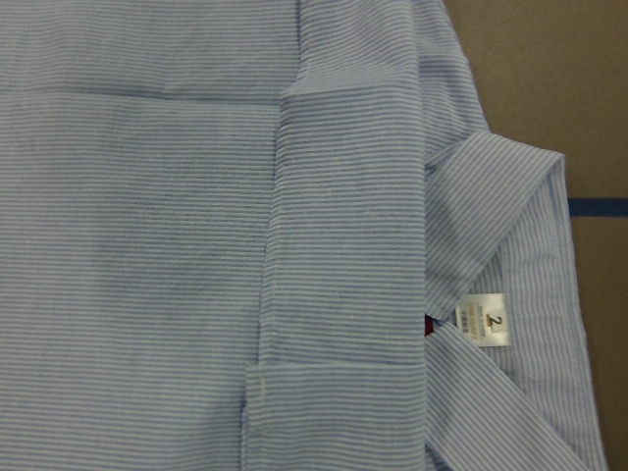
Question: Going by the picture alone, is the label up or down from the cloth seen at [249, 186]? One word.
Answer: down

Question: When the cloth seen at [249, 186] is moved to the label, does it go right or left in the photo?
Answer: right

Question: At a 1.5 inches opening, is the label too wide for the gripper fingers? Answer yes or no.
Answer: no

